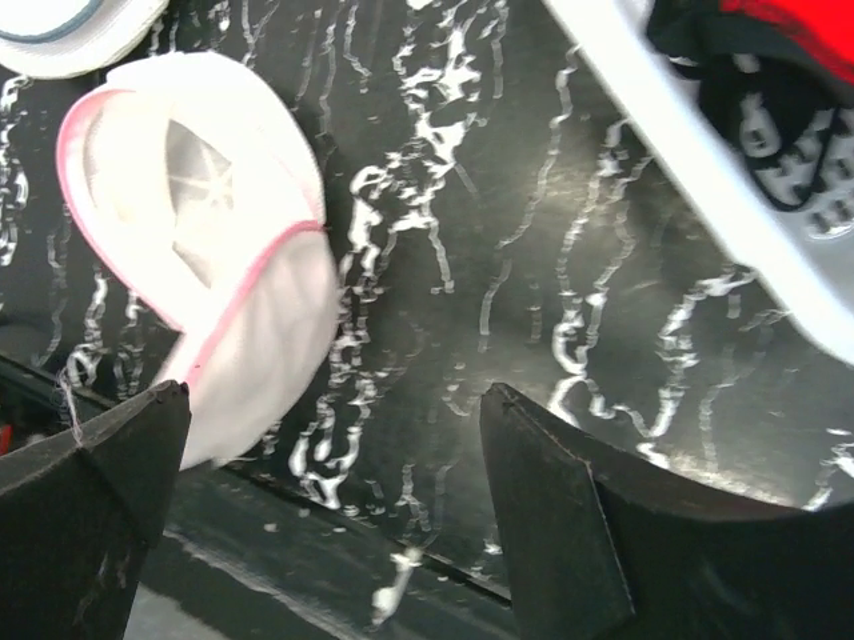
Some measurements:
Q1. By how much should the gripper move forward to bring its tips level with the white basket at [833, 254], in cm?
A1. 10.6 centimetres.

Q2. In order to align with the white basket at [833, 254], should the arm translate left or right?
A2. Right.

